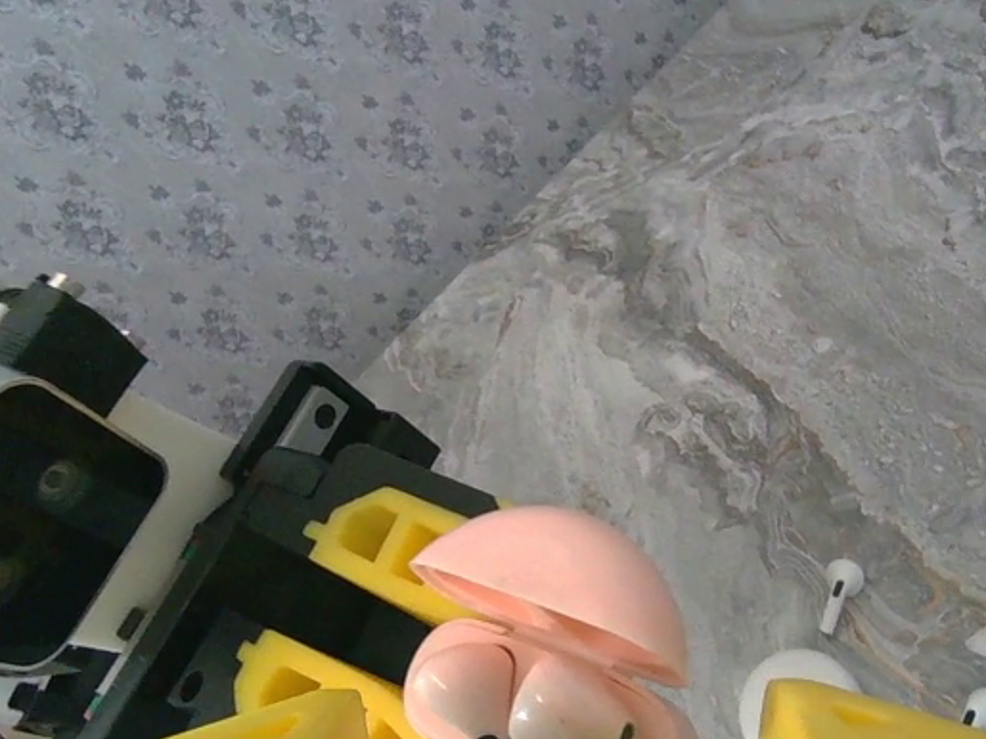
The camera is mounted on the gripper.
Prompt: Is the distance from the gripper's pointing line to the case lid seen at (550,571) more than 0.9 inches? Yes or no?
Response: No.

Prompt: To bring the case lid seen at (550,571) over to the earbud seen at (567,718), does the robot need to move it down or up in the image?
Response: Down.

